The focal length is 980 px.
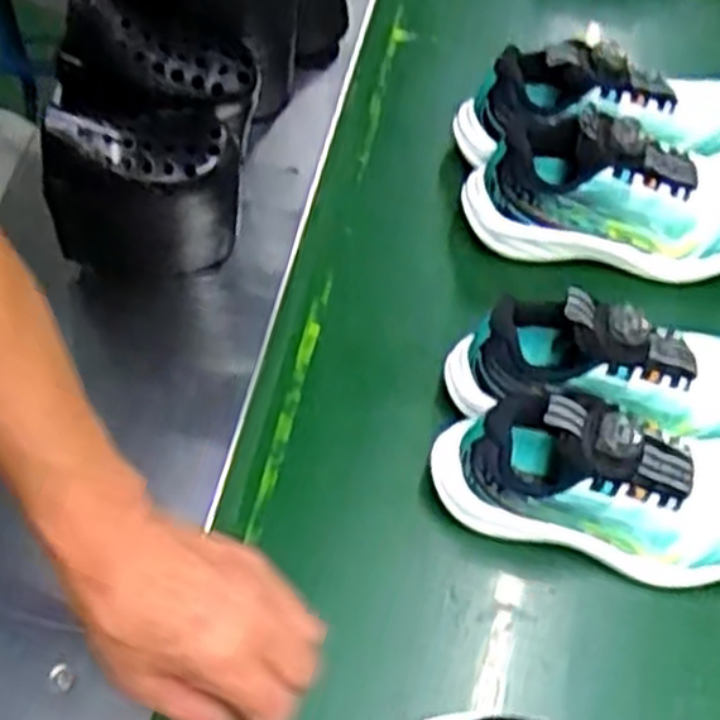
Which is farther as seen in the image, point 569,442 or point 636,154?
point 636,154

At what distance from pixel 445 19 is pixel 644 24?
0.642ft

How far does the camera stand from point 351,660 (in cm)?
62.2

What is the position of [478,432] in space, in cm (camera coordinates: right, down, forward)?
(7.4, 4.6, 61.6)

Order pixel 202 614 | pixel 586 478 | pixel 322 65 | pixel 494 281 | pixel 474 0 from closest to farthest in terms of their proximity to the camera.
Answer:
pixel 202 614, pixel 586 478, pixel 494 281, pixel 322 65, pixel 474 0

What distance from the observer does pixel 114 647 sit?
17.88 inches

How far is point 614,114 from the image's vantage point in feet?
2.44

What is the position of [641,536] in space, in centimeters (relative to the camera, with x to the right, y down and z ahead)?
(17.7, 11.1, 61.5)

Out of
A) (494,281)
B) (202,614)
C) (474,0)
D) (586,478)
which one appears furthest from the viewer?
(474,0)

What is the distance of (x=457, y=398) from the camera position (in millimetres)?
688

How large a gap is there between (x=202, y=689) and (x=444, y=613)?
221mm

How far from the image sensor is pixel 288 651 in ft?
1.57

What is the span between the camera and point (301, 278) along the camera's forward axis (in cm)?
77.3

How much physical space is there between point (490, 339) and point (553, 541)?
13.8cm

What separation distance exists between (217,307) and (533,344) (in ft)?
0.88

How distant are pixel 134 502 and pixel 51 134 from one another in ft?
0.86

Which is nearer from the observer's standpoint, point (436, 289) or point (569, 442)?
point (569, 442)

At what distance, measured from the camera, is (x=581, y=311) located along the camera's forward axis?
622 millimetres

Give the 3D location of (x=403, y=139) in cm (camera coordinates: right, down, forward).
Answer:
(3.7, -18.5, 83.4)

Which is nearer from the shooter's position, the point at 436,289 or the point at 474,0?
the point at 436,289

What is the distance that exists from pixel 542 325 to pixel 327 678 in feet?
0.92

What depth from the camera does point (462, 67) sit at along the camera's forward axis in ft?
2.93

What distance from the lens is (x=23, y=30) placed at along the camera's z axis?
1501 millimetres
